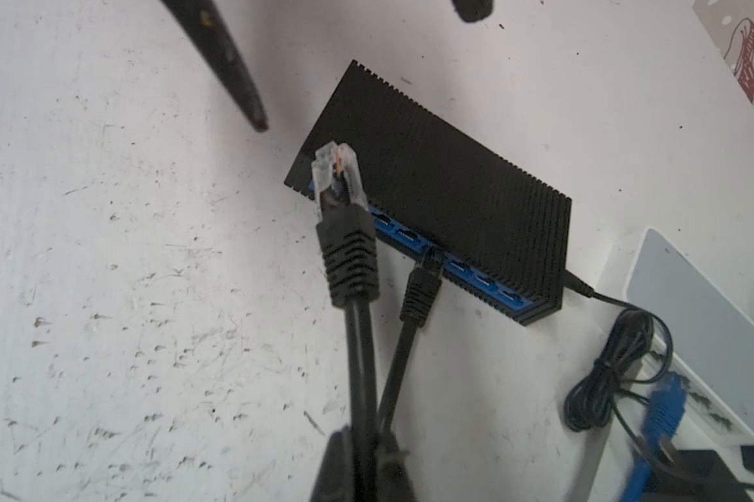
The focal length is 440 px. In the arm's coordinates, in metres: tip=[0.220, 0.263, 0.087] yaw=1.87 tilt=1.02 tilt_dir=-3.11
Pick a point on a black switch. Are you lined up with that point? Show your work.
Black switch: at (443, 178)
Where the gripper would land, going straight down: (272, 455)
Error right in the image ≈ 0.069 m
Error up in the image ≈ 0.111 m
Image right, in the arm's axes = (cos(yaw), sin(yaw)) = (cos(1.87), sin(1.87)) = (-0.295, 0.956)
Image up, in the arm's axes = (-sin(yaw), cos(yaw)) = (-0.956, -0.295)
Move = error right · image right + error up · image up = 0.069 · (-0.295, 0.956) + 0.111 · (-0.956, -0.295) = (-0.126, 0.033) m
New position = tip + move = (0.220, 0.263) + (-0.126, 0.033) = (0.094, 0.296) m
Length of the move = √((-0.126)² + 0.033²) = 0.130 m
Lined up (within 0.02 m)? 0.130 ≥ 0.02, so no
